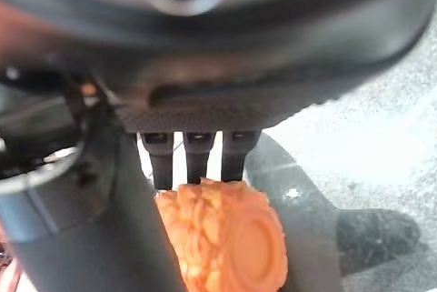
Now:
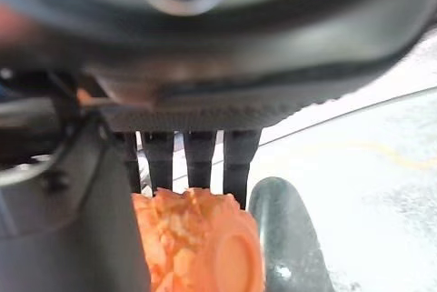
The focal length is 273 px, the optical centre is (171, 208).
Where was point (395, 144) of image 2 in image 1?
hidden
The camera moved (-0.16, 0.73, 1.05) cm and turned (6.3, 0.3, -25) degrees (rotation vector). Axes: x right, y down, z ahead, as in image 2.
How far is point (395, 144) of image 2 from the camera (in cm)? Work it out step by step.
Match in image 1: hidden, so can't triangulate
Depth: about 18.1 cm
